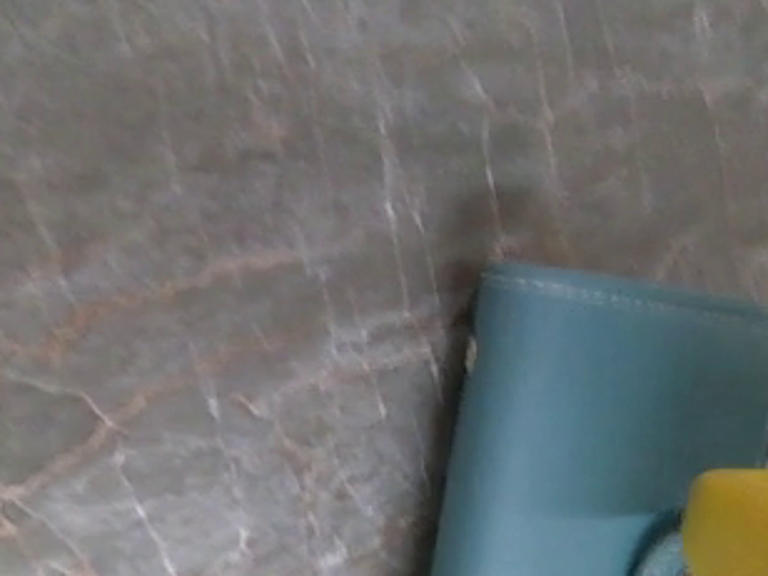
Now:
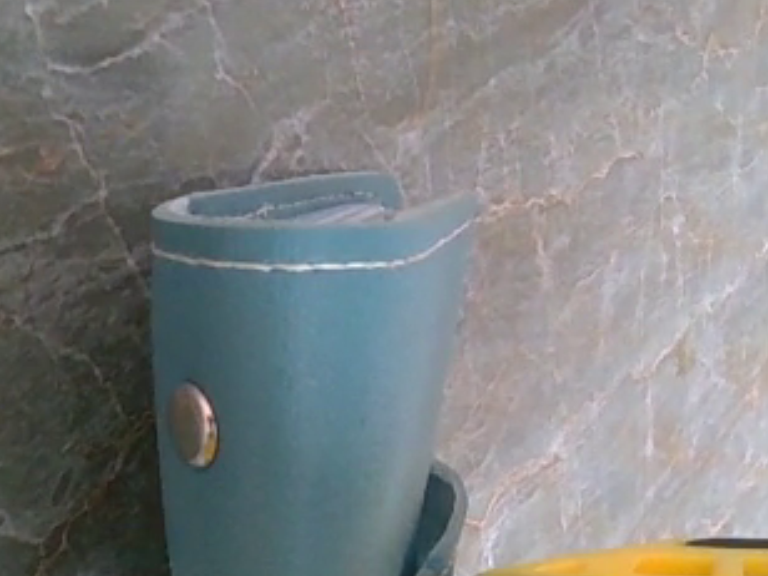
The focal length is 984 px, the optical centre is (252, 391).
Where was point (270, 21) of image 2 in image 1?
[677, 175]
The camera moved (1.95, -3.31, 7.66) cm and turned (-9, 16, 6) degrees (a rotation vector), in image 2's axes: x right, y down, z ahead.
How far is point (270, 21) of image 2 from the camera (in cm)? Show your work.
Match in image 1: (677, 175)
Lens distortion: small
With the camera's turn undone = (677, 175) rotated by (9, -16, -6) degrees = (360, -1)
Parallax in x = 360 - 270 = 90 px
Pixels from centre = 360 - 252 = 108 px
Depth = (focal length * move right - pixels from centre * move ahead) / parallax = (984 * 1.95 - 108 * 7.66) / 90 = (1918.8 - 827.28) / 90 = 1091.52 / 90 = 12.1 cm
